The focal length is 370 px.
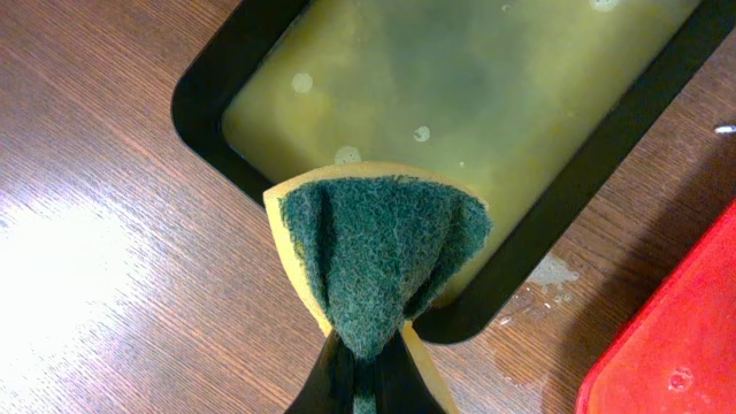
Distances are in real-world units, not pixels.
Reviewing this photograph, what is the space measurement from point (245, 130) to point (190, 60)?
5.8cm

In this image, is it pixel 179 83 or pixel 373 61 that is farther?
pixel 373 61

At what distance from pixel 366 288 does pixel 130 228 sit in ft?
0.673

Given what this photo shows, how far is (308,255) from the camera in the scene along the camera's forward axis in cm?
7.9

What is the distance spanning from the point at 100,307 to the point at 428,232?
0.760ft

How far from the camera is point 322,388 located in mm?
61

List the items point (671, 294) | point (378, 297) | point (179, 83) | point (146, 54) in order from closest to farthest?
point (378, 297)
point (179, 83)
point (671, 294)
point (146, 54)

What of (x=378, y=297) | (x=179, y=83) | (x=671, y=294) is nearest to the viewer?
(x=378, y=297)

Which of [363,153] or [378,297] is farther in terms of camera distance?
[363,153]

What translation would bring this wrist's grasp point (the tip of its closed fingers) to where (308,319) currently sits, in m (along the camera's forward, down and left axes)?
(0.121, 0.031, 0.034)

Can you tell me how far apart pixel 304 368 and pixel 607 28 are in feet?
0.852

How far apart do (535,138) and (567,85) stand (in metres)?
0.035

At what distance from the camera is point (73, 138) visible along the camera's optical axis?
0.226 meters

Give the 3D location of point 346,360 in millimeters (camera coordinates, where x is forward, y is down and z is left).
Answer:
(70, 29, 4)

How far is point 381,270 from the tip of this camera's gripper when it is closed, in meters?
0.028

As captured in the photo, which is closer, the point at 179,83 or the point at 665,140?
the point at 179,83

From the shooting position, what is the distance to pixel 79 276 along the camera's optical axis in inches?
8.82

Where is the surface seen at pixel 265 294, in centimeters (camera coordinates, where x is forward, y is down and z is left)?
(21.8, 5.1, 6.1)

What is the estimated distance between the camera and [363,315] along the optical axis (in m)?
0.075

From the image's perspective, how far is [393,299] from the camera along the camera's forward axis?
7.6 cm

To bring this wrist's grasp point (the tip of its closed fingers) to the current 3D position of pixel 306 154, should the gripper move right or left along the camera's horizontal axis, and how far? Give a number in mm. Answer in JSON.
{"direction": "left", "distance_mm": 35}

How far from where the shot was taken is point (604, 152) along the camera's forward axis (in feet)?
0.616

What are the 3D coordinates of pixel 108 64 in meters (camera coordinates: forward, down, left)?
(0.226, -0.088, 0.160)

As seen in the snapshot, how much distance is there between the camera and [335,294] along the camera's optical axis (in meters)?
0.077

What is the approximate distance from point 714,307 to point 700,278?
17mm

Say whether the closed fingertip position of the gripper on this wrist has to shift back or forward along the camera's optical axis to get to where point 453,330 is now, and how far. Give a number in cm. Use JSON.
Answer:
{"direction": "forward", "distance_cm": 8.6}

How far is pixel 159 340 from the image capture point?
221 mm
